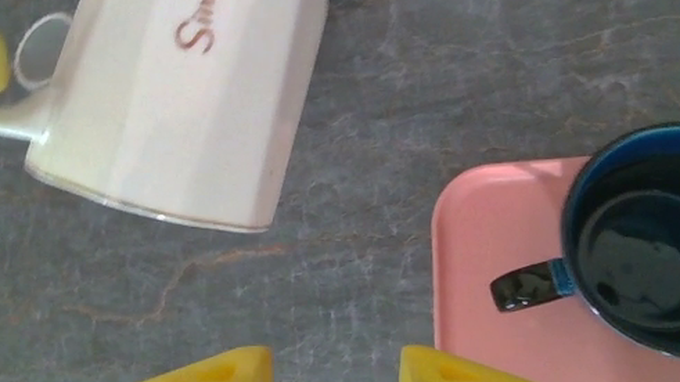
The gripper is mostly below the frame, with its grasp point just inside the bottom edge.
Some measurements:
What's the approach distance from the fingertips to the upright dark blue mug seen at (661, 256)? 15.5 centimeters ahead.
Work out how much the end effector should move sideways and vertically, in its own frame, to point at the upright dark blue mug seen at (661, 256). It's 16.4 centimeters to the right and 8.6 centimeters down.
